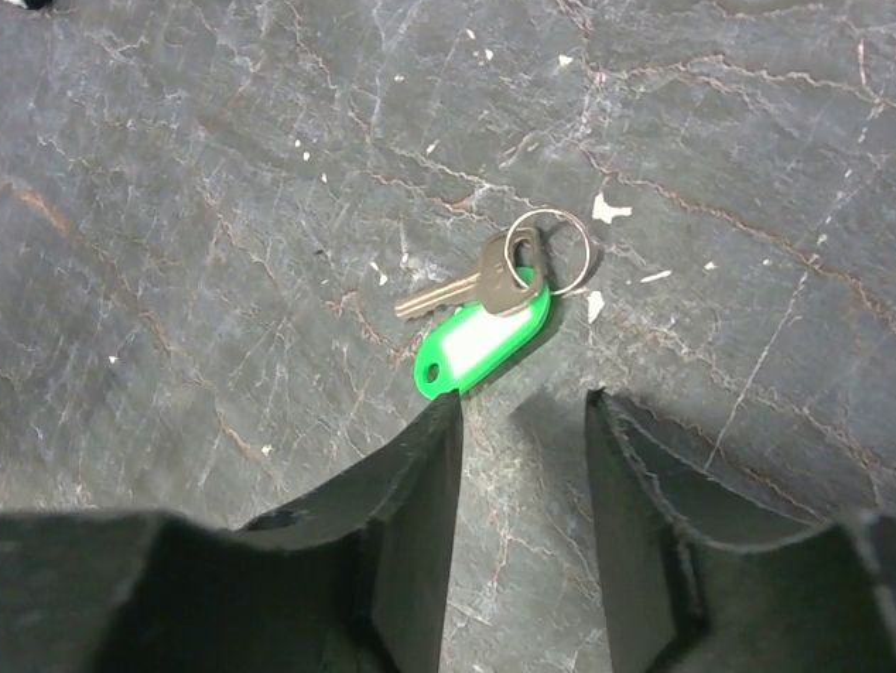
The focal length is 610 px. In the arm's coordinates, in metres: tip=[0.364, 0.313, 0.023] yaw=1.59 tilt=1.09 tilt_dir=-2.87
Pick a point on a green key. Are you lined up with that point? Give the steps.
Green key: pixel (468, 347)
Where the gripper would land if lowered straight down: (545, 406)
Error right in the image ≈ -0.022 m
Error up in the image ≈ 0.016 m
Image right, in the arm's axes = (cos(yaw), sin(yaw)) = (cos(1.59), sin(1.59)) = (-0.019, 1.000)
Image up, in the arm's axes = (-sin(yaw), cos(yaw)) = (-1.000, -0.019)
Move = error right × image right + error up × image up = -0.022 × (-0.019, 1.000) + 0.016 × (-1.000, -0.019) = (-0.016, -0.022) m
Goal = tip + move = (0.364, 0.313) + (-0.016, -0.022) = (0.348, 0.291) m
Length of the move = √((-0.016)² + (-0.022)²) = 0.027 m
Lined up (within 0.02 m)? 0.027 ≥ 0.02, so no
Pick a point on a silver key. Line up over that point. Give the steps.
Silver key: pixel (489, 287)
Where the gripper would land if lowered straight down: (545, 406)
Error right in the image ≈ -0.015 m
Error up in the image ≈ 0.033 m
Image right, in the arm's axes = (cos(yaw), sin(yaw)) = (cos(1.59), sin(1.59)) = (-0.019, 1.000)
Image up, in the arm's axes = (-sin(yaw), cos(yaw)) = (-1.000, -0.019)
Move = error right × image right + error up × image up = -0.015 × (-0.019, 1.000) + 0.033 × (-1.000, -0.019) = (-0.033, -0.016) m
Goal = tip + move = (0.364, 0.313) + (-0.033, -0.016) = (0.331, 0.297) m
Length of the move = √((-0.033)² + (-0.016)²) = 0.037 m
Lined up before the move (within 0.02 m)? 0.037 ≥ 0.02, so no
